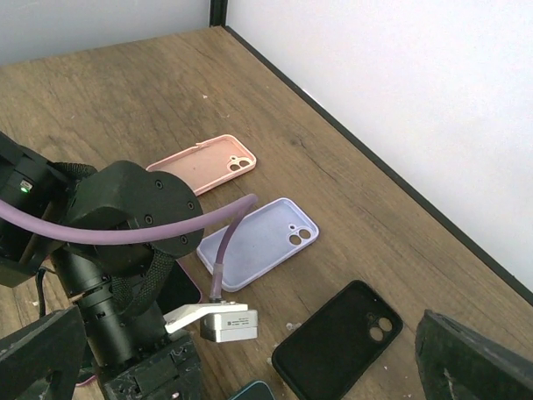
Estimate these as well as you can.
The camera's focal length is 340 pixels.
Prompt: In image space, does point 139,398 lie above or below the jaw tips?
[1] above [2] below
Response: 2

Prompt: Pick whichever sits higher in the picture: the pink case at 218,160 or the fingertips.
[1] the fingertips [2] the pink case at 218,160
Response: 2

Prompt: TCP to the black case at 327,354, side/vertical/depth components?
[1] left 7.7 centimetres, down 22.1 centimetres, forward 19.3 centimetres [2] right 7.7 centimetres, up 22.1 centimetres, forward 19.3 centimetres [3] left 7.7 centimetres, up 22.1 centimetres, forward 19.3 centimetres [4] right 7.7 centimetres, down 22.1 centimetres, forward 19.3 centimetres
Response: 4

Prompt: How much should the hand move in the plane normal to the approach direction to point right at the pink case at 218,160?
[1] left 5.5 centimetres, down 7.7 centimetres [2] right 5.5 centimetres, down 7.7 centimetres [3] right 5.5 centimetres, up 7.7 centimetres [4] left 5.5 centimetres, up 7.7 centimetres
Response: 1

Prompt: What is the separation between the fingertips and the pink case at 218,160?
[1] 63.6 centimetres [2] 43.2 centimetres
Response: 2

